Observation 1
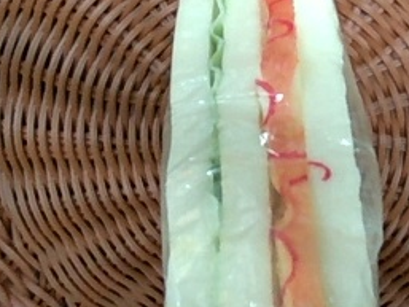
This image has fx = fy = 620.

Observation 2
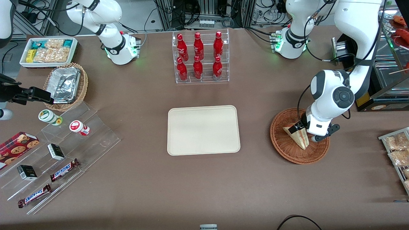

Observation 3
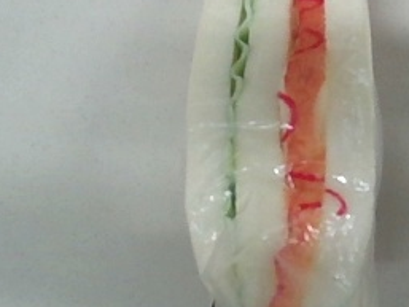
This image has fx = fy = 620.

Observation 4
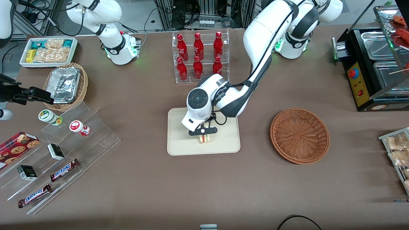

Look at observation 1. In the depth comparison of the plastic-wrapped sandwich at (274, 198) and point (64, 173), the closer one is the plastic-wrapped sandwich at (274, 198).
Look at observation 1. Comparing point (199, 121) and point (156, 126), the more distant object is point (156, 126).
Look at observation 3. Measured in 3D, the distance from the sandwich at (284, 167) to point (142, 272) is 14.1 cm.
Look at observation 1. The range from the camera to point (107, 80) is 24.0 cm.
